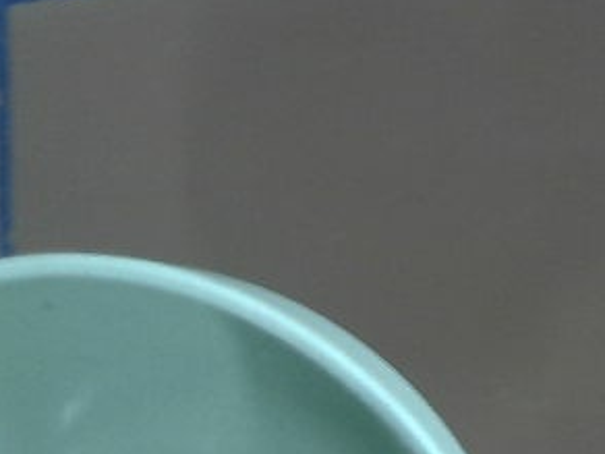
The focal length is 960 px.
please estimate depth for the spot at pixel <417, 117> ~12.7 inches
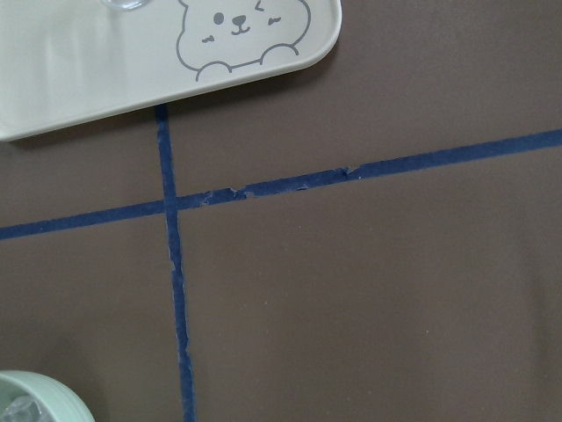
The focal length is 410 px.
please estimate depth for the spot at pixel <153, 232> ~11.9 inches
